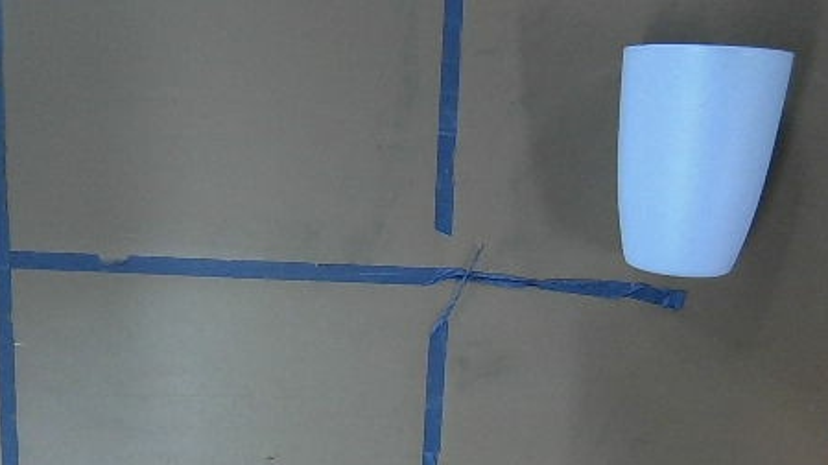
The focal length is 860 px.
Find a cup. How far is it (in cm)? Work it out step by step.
Location: (701, 104)
Endpoints: (695, 275), (708, 44)
Size in the image = sqrt((708 - 695)**2 + (275 - 44)**2) = 231 px
Real size ~ 10.6 cm
Distance = focal length * real size / size in the image = 860 * 10.6 / 231 = 39.5 cm
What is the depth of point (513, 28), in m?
0.450
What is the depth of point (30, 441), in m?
0.495
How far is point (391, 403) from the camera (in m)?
0.489
